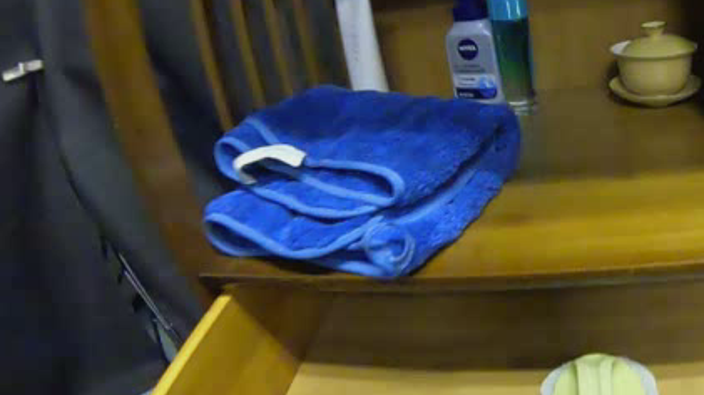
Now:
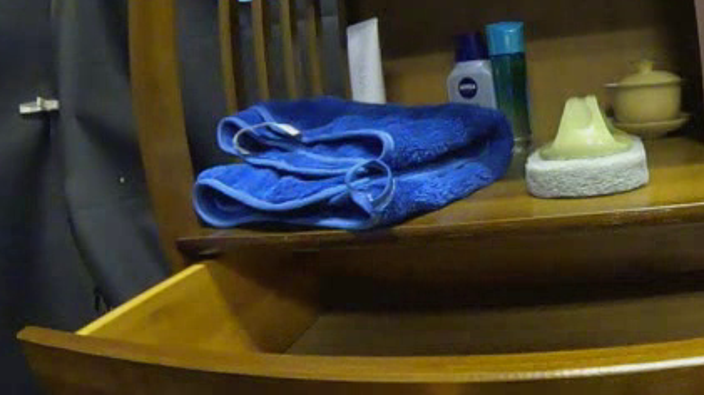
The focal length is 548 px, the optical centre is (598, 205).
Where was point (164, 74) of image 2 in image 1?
[149, 112]
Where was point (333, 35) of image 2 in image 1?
out of view
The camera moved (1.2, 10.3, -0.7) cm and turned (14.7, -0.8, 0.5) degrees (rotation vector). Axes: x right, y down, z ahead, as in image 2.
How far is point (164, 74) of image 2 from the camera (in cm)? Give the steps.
Match in image 1: (149, 112)
Lens distortion: too large to triangulate
Depth by eye ≈ 27.1 cm
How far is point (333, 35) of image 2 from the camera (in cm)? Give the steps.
Match in image 1: out of view, so can't triangulate
Depth by eye ≈ 52.8 cm
